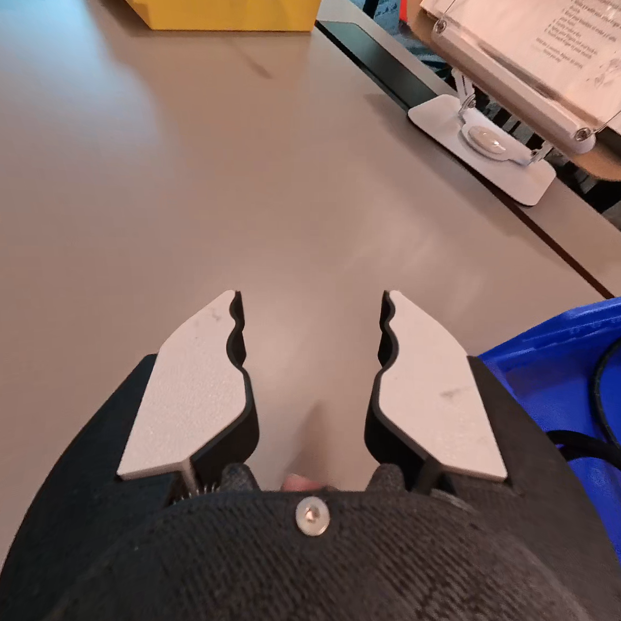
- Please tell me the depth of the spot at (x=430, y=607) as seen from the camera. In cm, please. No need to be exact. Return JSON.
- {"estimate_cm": 4}
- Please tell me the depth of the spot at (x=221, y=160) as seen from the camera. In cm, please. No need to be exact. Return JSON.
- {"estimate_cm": 29}
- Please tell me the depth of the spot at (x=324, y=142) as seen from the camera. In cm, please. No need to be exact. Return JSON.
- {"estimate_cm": 35}
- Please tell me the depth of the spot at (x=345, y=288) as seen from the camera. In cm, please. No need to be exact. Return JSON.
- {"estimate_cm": 25}
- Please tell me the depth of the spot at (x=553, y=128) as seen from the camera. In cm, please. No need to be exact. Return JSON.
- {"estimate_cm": 30}
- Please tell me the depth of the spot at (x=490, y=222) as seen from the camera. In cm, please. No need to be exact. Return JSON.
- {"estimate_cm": 36}
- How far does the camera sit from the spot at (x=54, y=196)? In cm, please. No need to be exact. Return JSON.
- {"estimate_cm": 22}
